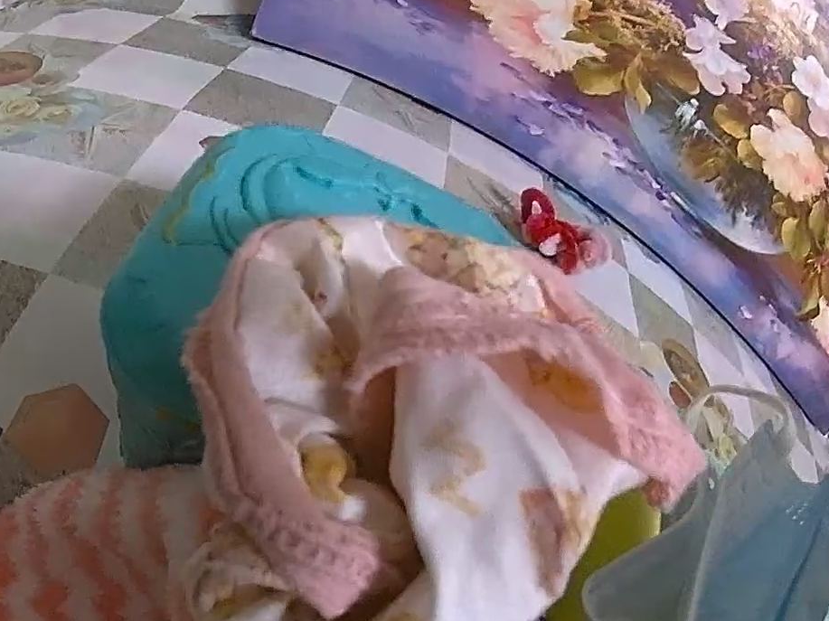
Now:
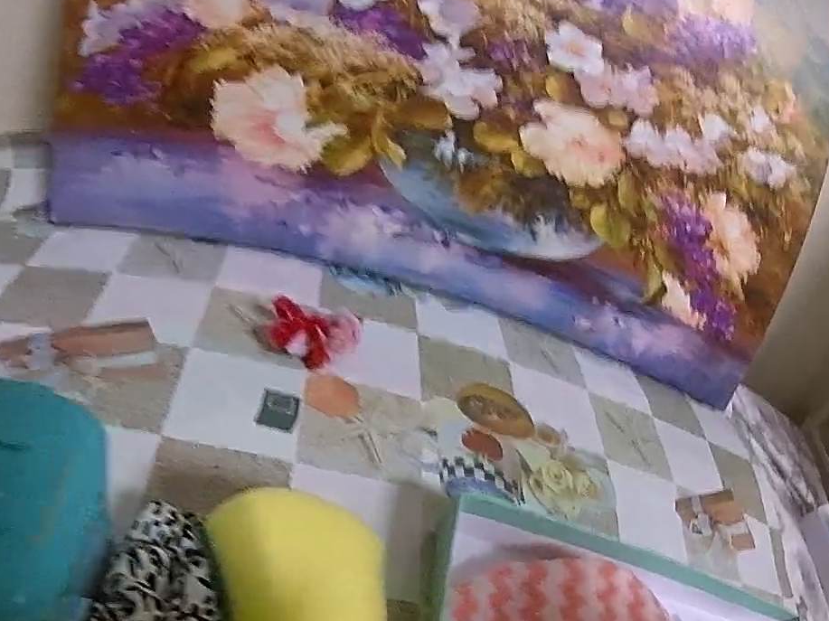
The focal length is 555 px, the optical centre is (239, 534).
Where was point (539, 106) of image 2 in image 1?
[773, 113]
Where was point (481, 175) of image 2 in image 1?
[708, 149]
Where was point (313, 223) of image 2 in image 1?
[544, 128]
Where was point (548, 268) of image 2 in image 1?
[735, 254]
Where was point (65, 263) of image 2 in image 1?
[277, 79]
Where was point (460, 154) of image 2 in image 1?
[697, 123]
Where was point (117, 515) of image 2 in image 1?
hidden
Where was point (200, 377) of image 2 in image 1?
hidden
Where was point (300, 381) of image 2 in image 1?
hidden
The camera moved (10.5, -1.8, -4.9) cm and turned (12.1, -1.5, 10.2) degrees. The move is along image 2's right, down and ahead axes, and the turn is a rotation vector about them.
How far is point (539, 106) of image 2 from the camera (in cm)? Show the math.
In image 1: (773, 113)
Lens distortion: too large to triangulate
Depth ≈ 23.9 cm
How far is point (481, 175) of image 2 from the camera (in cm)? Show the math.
In image 1: (708, 149)
Lens distortion: too large to triangulate
Depth ≈ 28.6 cm
